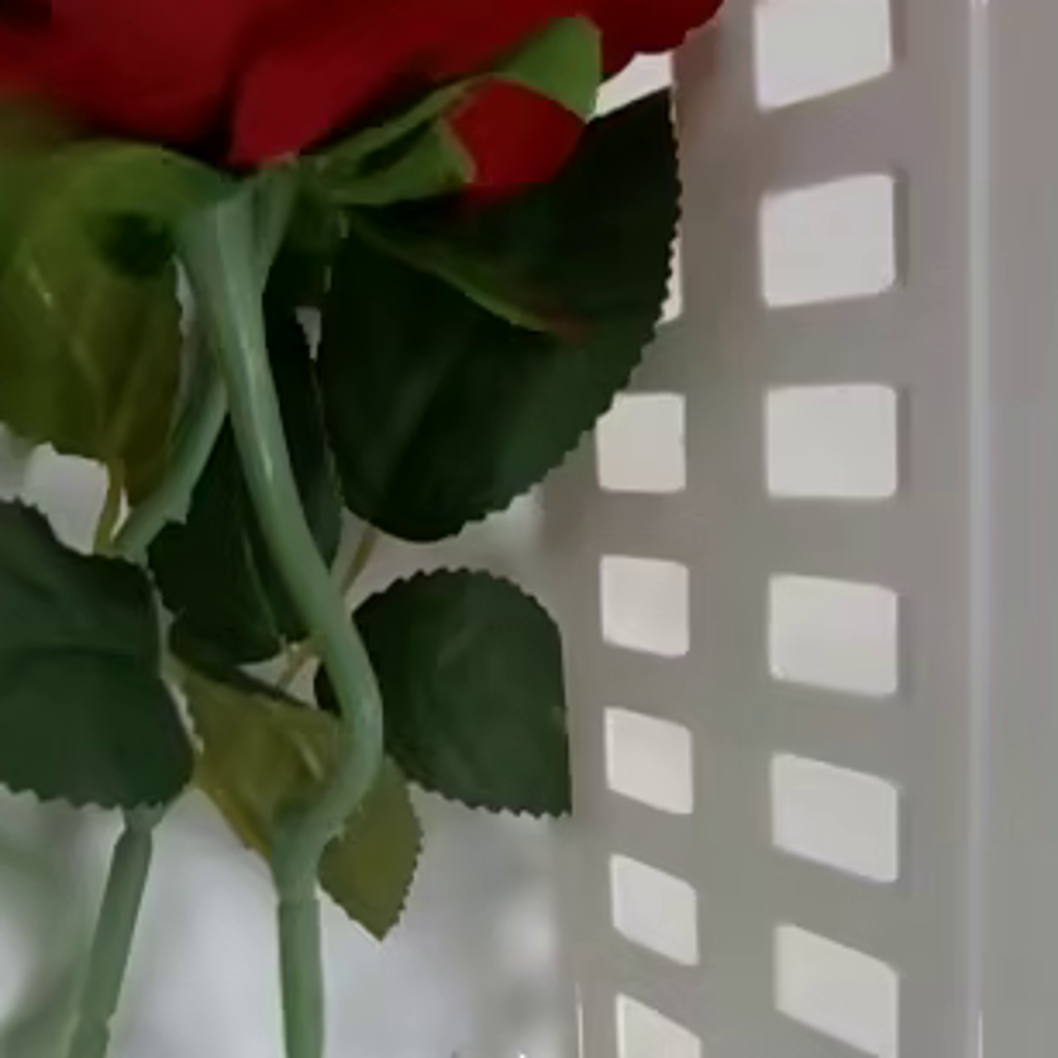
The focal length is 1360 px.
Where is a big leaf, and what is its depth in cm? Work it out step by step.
Pixel: (422, 404)
Endpoints: (328, 416), (669, 260)
Size in the image = √((669 - 328)² + (416 - 260)²) = 375 px
Actual size ≈ 5.3 cm
Distance = focal length × actual size / size in the image = 1360 × 5.3 / 375 = 19.2 cm
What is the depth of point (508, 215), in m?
0.18
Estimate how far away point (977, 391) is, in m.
0.16
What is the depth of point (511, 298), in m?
0.18
